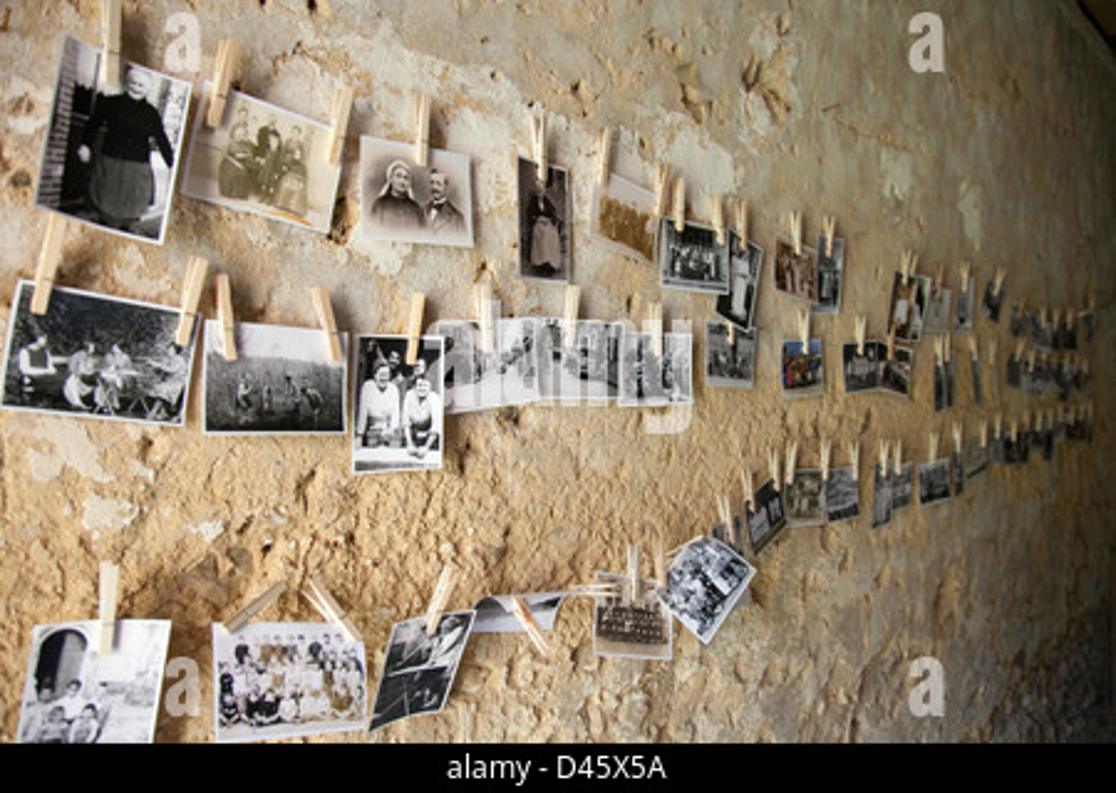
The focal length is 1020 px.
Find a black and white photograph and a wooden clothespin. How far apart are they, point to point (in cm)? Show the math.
Black and white photograph: pixel (112, 144), depth ≈ 76.6 cm
Wooden clothespin: pixel (48, 263), depth ≈ 73.5 cm
Difference in the image plane ≈ 9.9 cm
Depth difference = 76.6 - 73.5 = 3.1 cm
Distance = √(difference in the image plane² + depth difference²) = √(9.9² + 3.1²) = 10.4 cm
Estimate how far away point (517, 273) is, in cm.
101.8
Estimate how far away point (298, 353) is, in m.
0.858
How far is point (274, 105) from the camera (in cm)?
84.9
